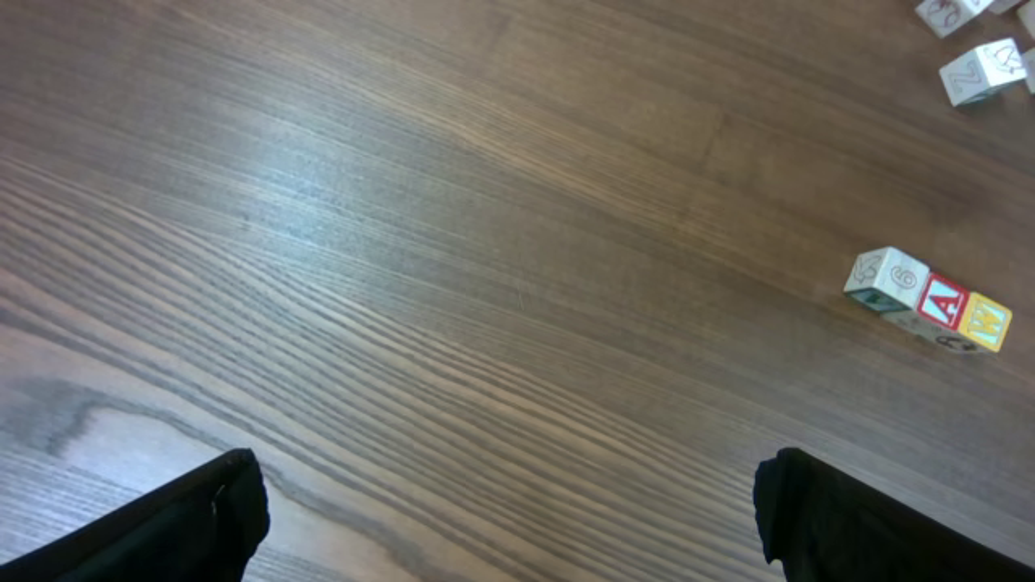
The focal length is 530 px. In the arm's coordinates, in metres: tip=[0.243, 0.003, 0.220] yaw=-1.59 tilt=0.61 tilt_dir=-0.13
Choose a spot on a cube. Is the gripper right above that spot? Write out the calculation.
Cube: at (890, 274)
Where the gripper would land: (485, 402)
Offset right in the image ≈ 0.251 m
Offset up in the image ≈ 0.083 m
Image right, in the arm's axes = (cos(yaw), sin(yaw)) = (cos(-1.59), sin(-1.59)) = (-0.019, -1.000)
Image up, in the arm's axes = (-sin(yaw), cos(yaw)) = (1.000, -0.019)
Move = offset right × image right + offset up × image up = 0.251 × (-0.019, -1.000) + 0.083 × (1.000, -0.019) = (0.078, -0.253) m
New position = tip + move = (0.243, 0.003) + (0.078, -0.253) = (0.321, -0.250) m
Length of the move = √(0.078² + (-0.253)²) = 0.265 m
Lined up (within 0.02 m)? 0.265 ≥ 0.02, so no
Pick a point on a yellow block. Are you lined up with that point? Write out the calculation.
Yellow block: at (987, 316)
Where the gripper would land: (485, 402)
Offset right in the image ≈ 0.314 m
Offset up in the image ≈ 0.058 m
Image right, in the arm's axes = (cos(yaw), sin(yaw)) = (cos(-1.59), sin(-1.59)) = (-0.019, -1.000)
Image up, in the arm's axes = (-sin(yaw), cos(yaw)) = (1.000, -0.019)
Move = offset right × image right + offset up × image up = 0.314 × (-0.019, -1.000) + 0.058 × (1.000, -0.019) = (0.052, -0.315) m
New position = tip + move = (0.243, 0.003) + (0.052, -0.315) = (0.295, -0.312) m
Length of the move = √(0.052² + (-0.315)²) = 0.319 m
Lined up (within 0.02 m)? 0.319 ≥ 0.02, so no
